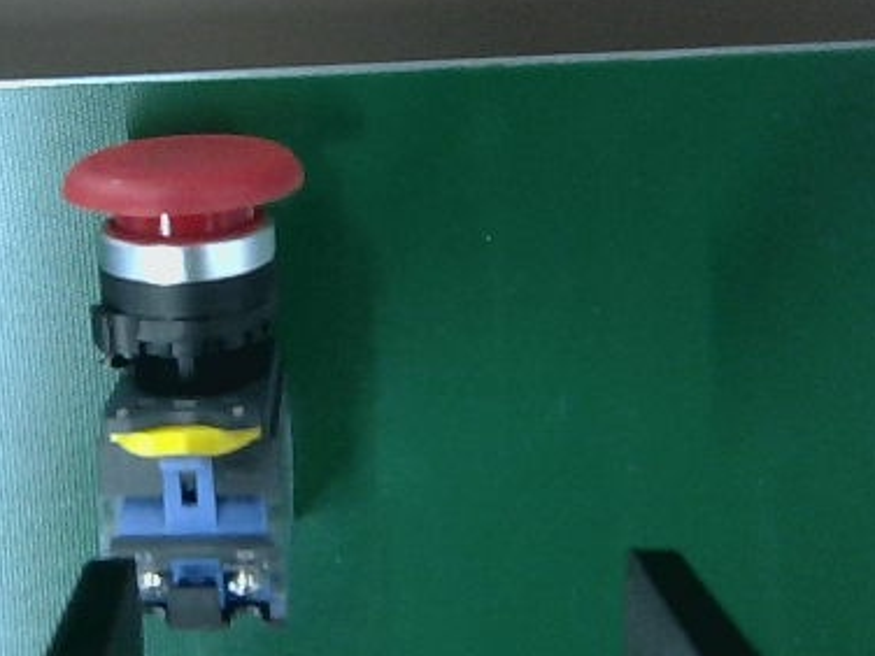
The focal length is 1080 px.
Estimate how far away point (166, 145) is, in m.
0.191
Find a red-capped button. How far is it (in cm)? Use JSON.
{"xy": [182, 187], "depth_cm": 17.5}
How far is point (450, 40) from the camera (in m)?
0.264
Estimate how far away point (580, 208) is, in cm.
19.8
